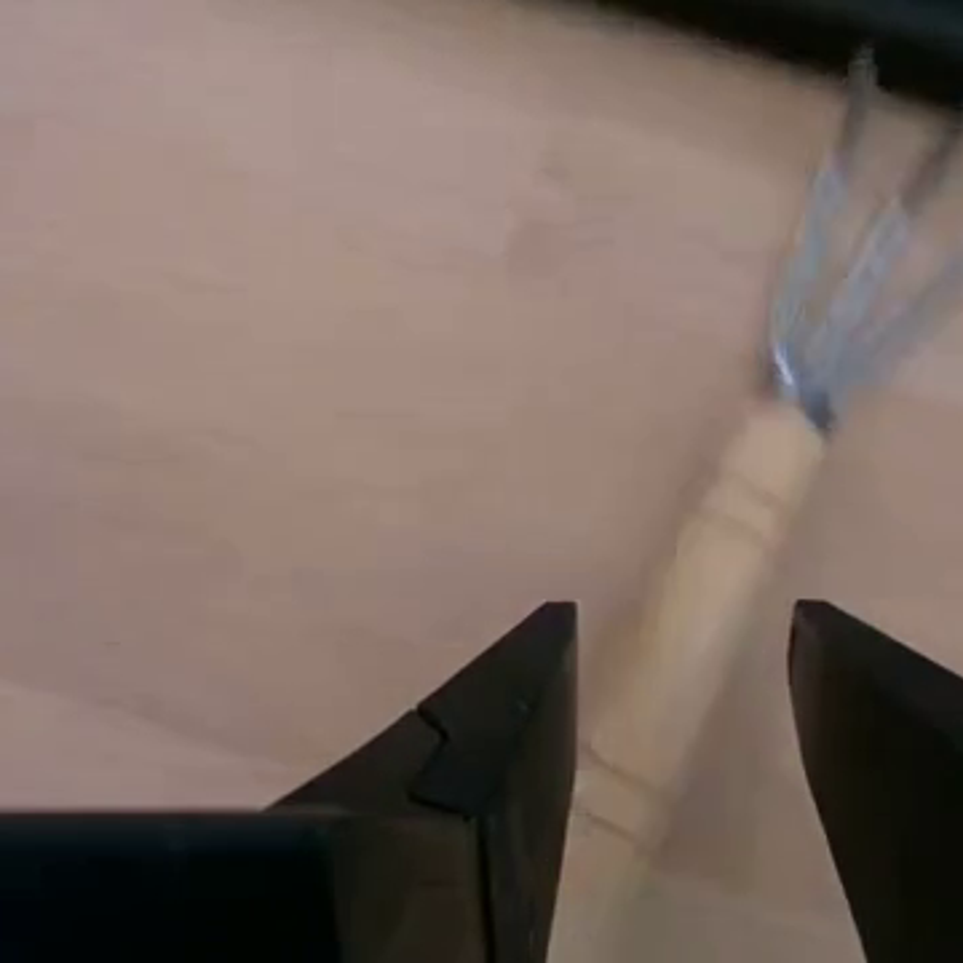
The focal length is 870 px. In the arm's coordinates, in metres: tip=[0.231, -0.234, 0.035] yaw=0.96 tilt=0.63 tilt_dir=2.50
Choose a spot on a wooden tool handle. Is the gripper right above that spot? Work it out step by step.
Wooden tool handle: pixel (672, 659)
Going straight down, the gripper lands at: (656, 657)
Error right in the image ~ 0.003 m
Error up in the image ~ 0.000 m
Image right, in the arm's axes = (cos(yaw), sin(yaw)) = (cos(0.96), sin(0.96)) = (0.574, 0.819)
Image up, in the arm's axes = (-sin(yaw), cos(yaw)) = (-0.819, 0.574)
Move = error right * image right + error up * image up = 0.003 * (0.574, 0.819) + 0.000 * (-0.819, 0.574) = (0.002, 0.002) m
Target = tip + move = (0.231, -0.234) + (0.002, 0.002) = (0.233, -0.232) m
Distance to move = sqrt(0.002**2 + 0.002**2) = 0.003 m
Lined up (within 0.02 m)? 0.003 < 0.02, so yes
